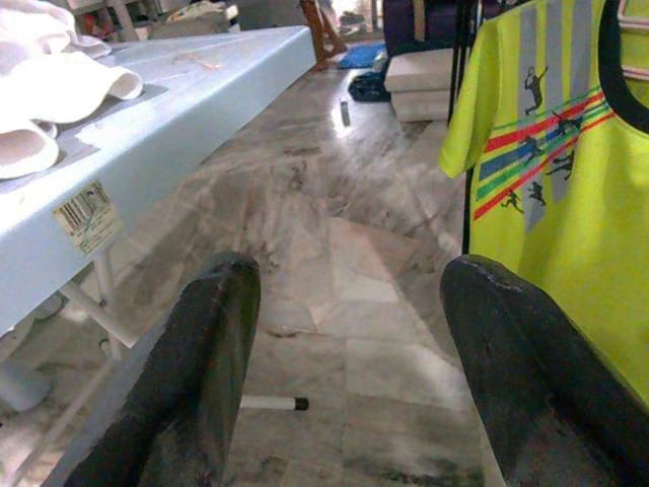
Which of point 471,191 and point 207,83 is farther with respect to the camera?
point 471,191

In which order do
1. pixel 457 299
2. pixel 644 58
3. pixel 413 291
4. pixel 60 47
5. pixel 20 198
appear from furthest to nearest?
1. pixel 413 291
2. pixel 60 47
3. pixel 644 58
4. pixel 20 198
5. pixel 457 299

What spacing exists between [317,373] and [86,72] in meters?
0.739

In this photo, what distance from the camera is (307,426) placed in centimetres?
84.0

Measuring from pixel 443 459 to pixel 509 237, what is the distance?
46.9 centimetres

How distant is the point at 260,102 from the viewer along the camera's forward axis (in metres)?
0.413

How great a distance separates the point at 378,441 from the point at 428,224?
2.159 feet

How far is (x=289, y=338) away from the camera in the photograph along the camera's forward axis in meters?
0.989

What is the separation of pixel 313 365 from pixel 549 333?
0.906 metres

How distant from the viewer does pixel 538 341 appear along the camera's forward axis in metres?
0.064

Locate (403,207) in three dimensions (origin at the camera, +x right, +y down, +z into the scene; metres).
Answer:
(0.251, -0.115, 1.325)

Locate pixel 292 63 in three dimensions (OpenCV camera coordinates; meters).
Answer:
(-0.037, -0.206, 0.469)

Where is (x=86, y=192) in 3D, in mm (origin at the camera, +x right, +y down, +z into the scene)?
(-138, -30, 237)

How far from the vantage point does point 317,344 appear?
3.175ft

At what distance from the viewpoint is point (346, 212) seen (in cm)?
134.5

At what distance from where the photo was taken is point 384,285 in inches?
42.41

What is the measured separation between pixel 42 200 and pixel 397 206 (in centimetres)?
118.4

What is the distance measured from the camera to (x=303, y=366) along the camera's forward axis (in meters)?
0.931

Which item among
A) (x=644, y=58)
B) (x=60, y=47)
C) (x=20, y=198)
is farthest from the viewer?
(x=60, y=47)

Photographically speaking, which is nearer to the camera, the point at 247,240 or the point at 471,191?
the point at 471,191

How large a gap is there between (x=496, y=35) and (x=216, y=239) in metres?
1.028

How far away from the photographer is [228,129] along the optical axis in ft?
1.194
